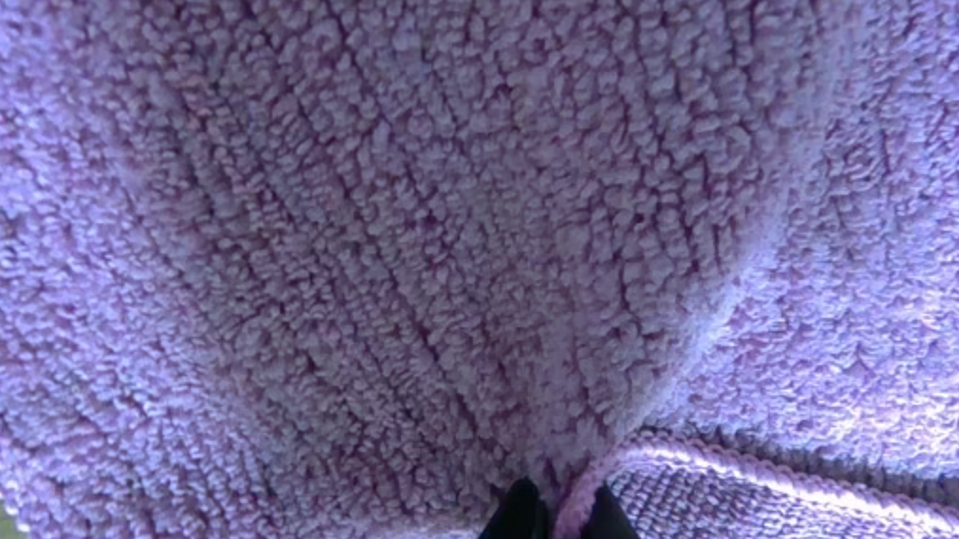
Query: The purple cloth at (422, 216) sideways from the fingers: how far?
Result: 1.5 cm left
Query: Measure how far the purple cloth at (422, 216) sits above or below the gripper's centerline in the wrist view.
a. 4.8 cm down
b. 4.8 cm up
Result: b
